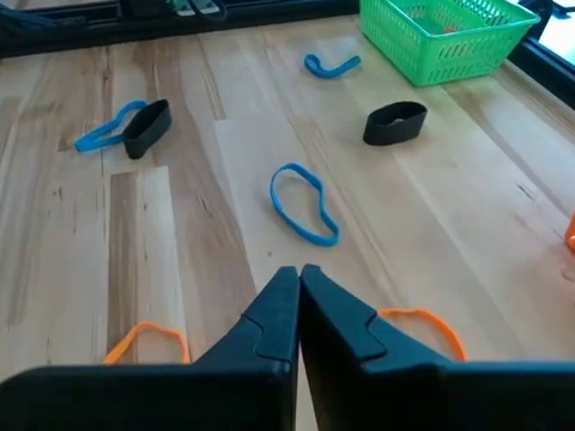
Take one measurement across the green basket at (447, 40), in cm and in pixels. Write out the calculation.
Real size ~ 13.0 cm
Edges: (374, 43), (515, 43)
Size in pixels = 515 - 374 = 141 px
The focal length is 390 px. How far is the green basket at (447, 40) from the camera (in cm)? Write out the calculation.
Distance = focal length * real size / size in pixels = 390 * 13.0 / 141 = 36.0 cm
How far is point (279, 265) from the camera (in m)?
0.25
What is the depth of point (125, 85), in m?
0.38
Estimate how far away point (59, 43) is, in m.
0.43
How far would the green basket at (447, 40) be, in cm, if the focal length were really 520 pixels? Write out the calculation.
Distance = focal length * real size / size in pixels = 520 * 13.0 / 141 = 47.9 cm
